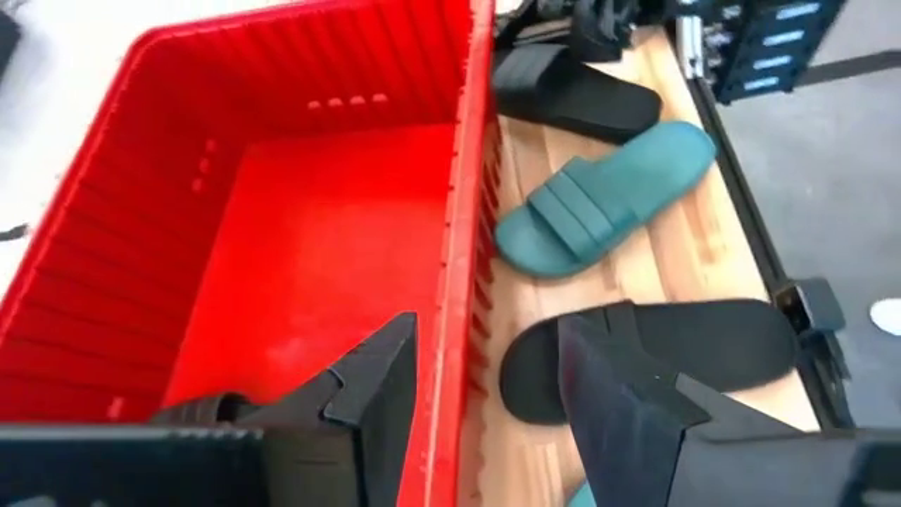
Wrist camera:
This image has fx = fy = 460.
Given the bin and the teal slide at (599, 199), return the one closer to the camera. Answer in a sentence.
Of the teal slide at (599, 199) and the bin, the one nearer the lens is the teal slide.
